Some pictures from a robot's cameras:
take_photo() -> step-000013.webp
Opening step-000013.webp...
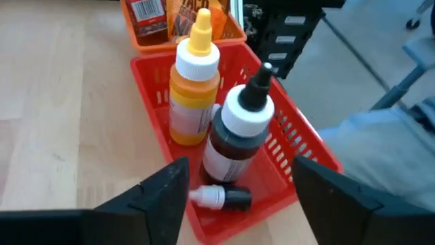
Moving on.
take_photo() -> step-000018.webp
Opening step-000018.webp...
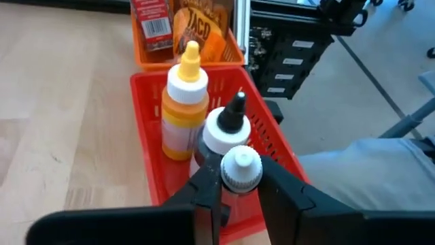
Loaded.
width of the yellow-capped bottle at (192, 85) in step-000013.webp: 3.3 centimeters
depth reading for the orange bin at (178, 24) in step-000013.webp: 22.8 centimeters
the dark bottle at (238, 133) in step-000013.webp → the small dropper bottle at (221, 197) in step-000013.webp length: 6.2 centimeters
